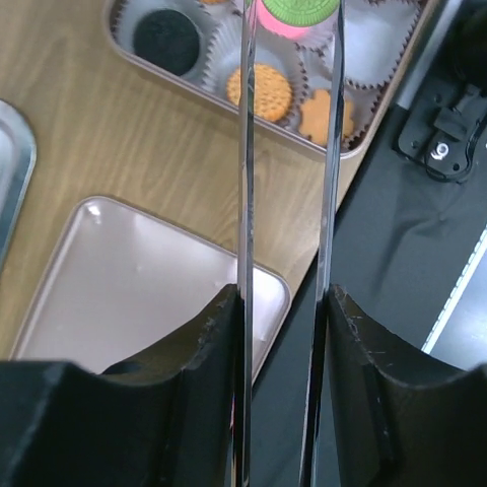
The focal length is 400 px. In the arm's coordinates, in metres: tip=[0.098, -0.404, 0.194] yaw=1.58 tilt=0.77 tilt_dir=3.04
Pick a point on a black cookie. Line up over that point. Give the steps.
Black cookie: at (165, 36)
Where the gripper would land: (263, 243)
Offset right in the picture ≈ -0.069 m
Offset up in the picture ≈ 0.155 m
Picture right, in the arm's axes = (cos(yaw), sin(yaw)) = (cos(1.58), sin(1.58)) = (-0.009, 1.000)
Picture up, in the arm's axes = (-sin(yaw), cos(yaw)) = (-1.000, -0.009)
Move = offset right * picture right + offset up * picture up = -0.069 * (-0.009, 1.000) + 0.155 * (-1.000, -0.009) = (-0.154, -0.070) m
New position = tip + move = (0.098, -0.404) + (-0.154, -0.070) = (-0.056, -0.474) m
Length of the move = sqrt((-0.154)^2 + (-0.070)^2) = 0.169 m
Lined up already (within 0.02 m)? 0.169 >= 0.02, so no
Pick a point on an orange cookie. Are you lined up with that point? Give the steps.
Orange cookie: at (274, 93)
Where the gripper would land: (263, 243)
Offset right in the picture ≈ 0.009 m
Offset up in the picture ≈ 0.114 m
Picture right, in the arm's axes = (cos(yaw), sin(yaw)) = (cos(1.58), sin(1.58)) = (-0.009, 1.000)
Picture up, in the arm's axes = (-sin(yaw), cos(yaw)) = (-1.000, -0.009)
Move = offset right * picture right + offset up * picture up = 0.009 * (-0.009, 1.000) + 0.114 * (-1.000, -0.009) = (-0.114, 0.008) m
New position = tip + move = (0.098, -0.404) + (-0.114, 0.008) = (-0.016, -0.396) m
Length of the move = sqrt((-0.114)^2 + 0.008^2) = 0.114 m
Lined up (within 0.02 m)? 0.114 >= 0.02, so no
